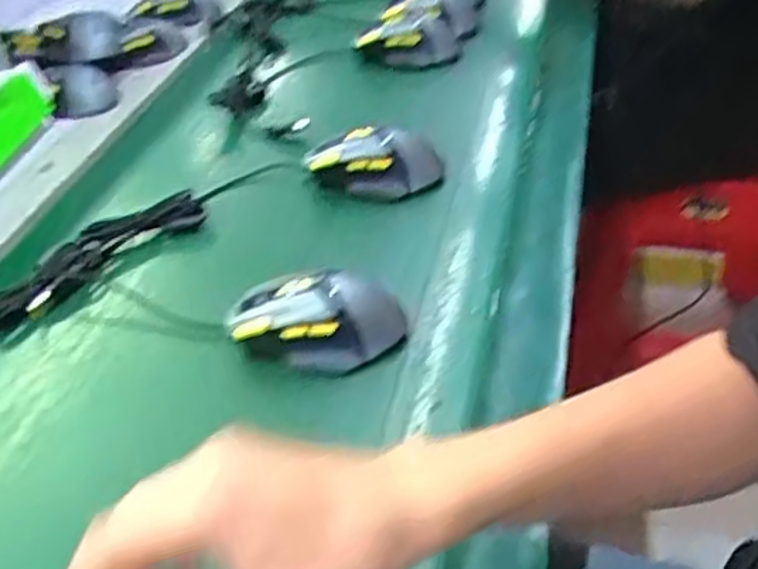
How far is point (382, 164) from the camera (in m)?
0.678
